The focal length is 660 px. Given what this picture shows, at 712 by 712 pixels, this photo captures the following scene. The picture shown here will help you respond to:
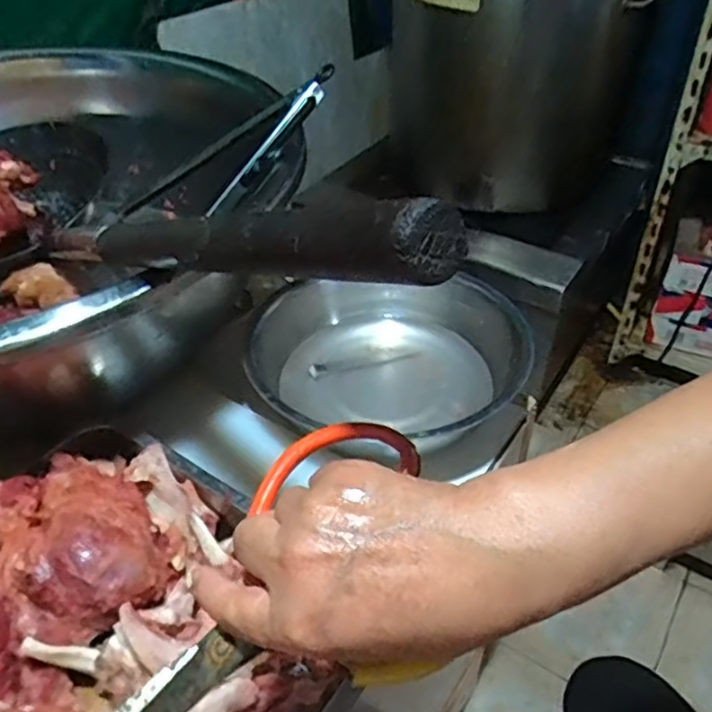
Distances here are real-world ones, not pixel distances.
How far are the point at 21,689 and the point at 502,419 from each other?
49.6 centimetres

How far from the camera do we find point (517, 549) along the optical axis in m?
0.253

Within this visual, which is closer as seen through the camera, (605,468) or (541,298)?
(605,468)

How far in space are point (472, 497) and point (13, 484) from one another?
0.380m

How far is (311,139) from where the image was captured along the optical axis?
73.90 inches

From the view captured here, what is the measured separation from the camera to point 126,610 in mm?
457

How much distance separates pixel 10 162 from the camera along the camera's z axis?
31.75 inches

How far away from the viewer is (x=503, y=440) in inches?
28.25

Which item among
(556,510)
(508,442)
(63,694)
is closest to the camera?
(556,510)

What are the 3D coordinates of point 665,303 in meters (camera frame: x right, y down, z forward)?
(0.803, -0.136, 1.715)

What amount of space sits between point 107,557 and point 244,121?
1.989 feet

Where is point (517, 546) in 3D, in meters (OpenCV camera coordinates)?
(0.062, 0.073, 0.254)

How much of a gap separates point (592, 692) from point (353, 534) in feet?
1.726

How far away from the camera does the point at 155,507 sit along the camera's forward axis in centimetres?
55.8

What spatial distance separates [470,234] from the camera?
153.7cm

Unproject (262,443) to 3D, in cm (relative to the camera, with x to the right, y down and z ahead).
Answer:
(-9.0, 8.5, 63.8)

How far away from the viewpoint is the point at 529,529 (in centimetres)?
25.7

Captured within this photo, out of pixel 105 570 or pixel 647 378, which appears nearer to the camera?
pixel 105 570

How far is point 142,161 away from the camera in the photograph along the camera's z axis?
3.159 feet

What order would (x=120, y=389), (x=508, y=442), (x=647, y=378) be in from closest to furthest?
(x=120, y=389), (x=508, y=442), (x=647, y=378)

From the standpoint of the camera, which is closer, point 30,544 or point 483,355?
point 30,544

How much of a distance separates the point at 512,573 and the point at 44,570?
0.344m

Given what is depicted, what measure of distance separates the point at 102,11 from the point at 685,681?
1591mm
